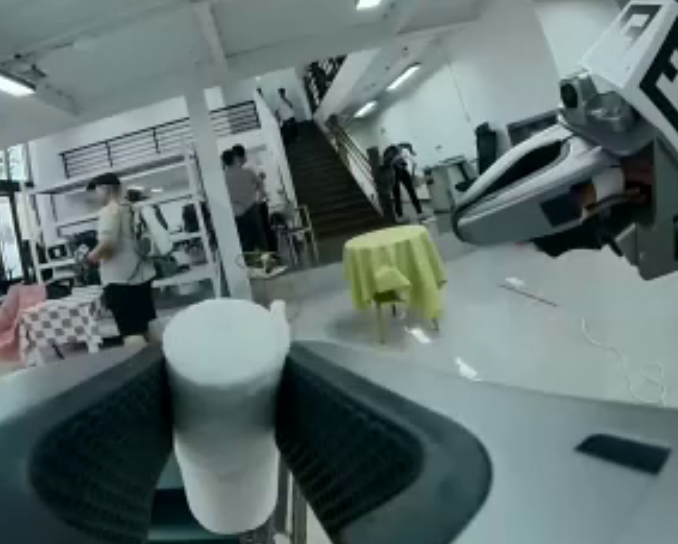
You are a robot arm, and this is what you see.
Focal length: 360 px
Query: Give me the range from the camera to the spot at pixel (204, 104). No need to be exact. Say it as you would aloud.
Result: Three hundred thirty-seven centimetres
Query: Check which of the spot at pixel (552, 53) and the spot at pixel (449, 348) is farther from the camera.
Result: The spot at pixel (552, 53)
Query: Quick check: how far is the spot at pixel (451, 20) from the spot at pixel (449, 348)? No need to be exact. Say it as you would aloud.
Result: Three hundred seventy-five centimetres
Query: What is the distance between the camera and the spot at pixel (566, 144)? No need to be exact. Say it as you would aloud.
Result: Twenty-three centimetres
Query: Checking: how far is the spot at pixel (477, 113) from the spot at pixel (463, 279)? No need to be exact. Say it as you would aloud.
Result: Two hundred sixty centimetres
Query: Estimate how far from the lens the spot at pixel (451, 20) is. No need to be exact. Say it as you would aloud.
Result: Three hundred seventy-seven centimetres
Query: What's the depth to the spot at pixel (477, 113)? No need to be exact. Say it as you would aloud.
Result: Four hundred seventy-three centimetres
Query: Depth to the spot at pixel (463, 279), please. No need to be exact. Say it as you would aloud.
Result: Three hundred fifty-four centimetres
